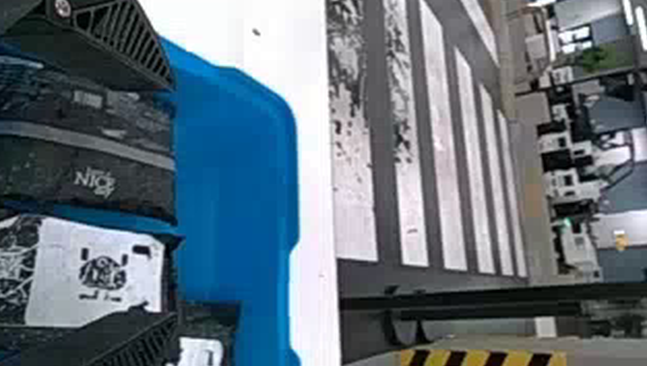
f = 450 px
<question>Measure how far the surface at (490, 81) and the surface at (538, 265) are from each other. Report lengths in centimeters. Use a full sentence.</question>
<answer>Between the surface at (490, 81) and the surface at (538, 265), the distance is 247.2 cm.</answer>
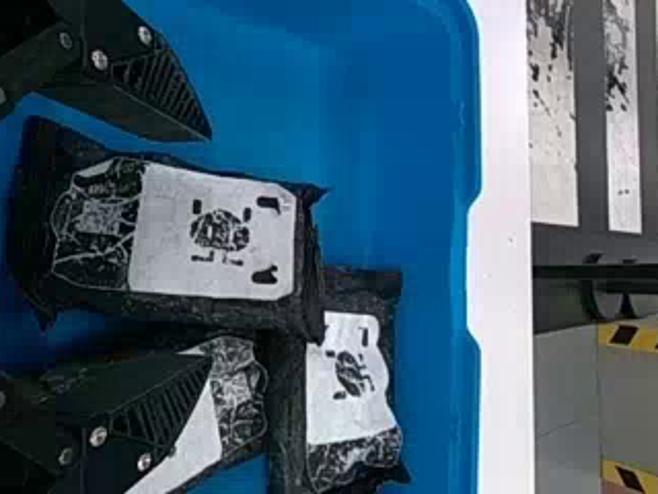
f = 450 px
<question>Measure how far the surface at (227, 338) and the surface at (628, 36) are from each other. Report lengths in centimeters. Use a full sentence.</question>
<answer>Between the surface at (227, 338) and the surface at (628, 36), the distance is 300.6 cm.</answer>
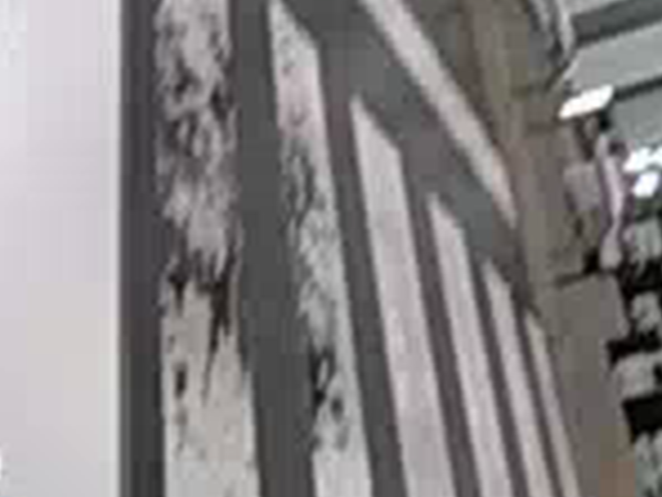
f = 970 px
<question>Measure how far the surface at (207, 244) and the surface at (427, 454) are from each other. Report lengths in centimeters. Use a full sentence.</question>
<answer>Between the surface at (207, 244) and the surface at (427, 454), the distance is 146.3 cm.</answer>
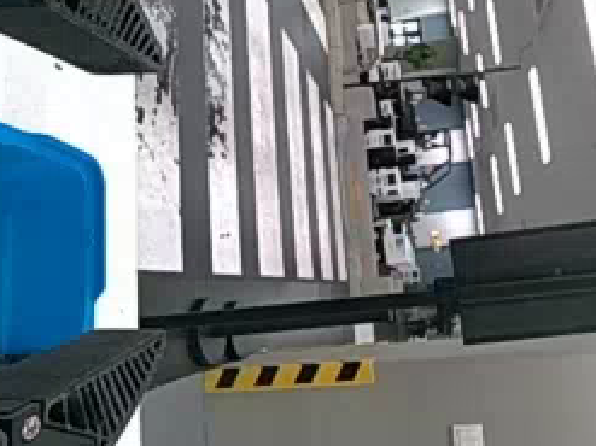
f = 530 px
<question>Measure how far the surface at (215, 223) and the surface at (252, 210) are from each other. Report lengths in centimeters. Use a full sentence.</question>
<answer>Between the surface at (215, 223) and the surface at (252, 210), the distance is 55.3 cm.</answer>
